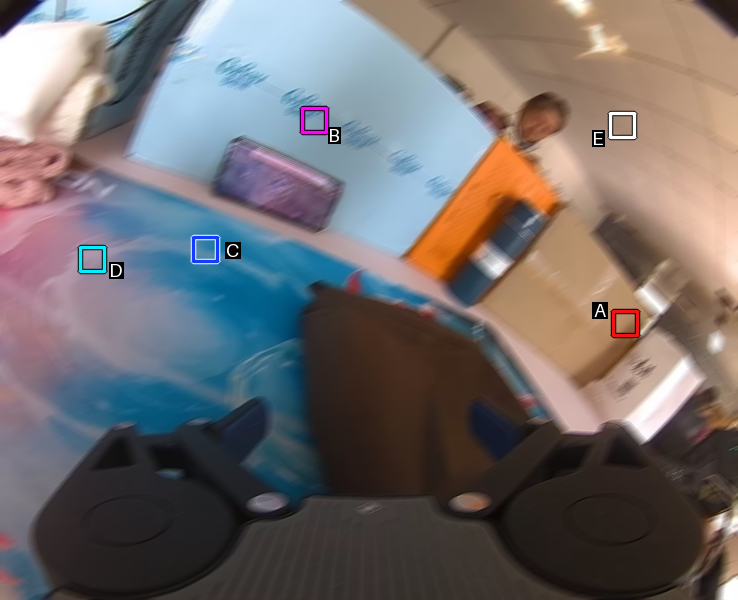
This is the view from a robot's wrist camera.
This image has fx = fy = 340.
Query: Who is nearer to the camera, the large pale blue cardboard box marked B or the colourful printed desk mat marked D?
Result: colourful printed desk mat
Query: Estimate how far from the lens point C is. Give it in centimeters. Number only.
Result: 27.2
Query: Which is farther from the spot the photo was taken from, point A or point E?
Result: point E
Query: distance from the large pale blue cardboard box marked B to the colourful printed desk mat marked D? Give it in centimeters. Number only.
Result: 30.6
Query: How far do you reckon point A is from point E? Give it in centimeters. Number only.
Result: 328.9
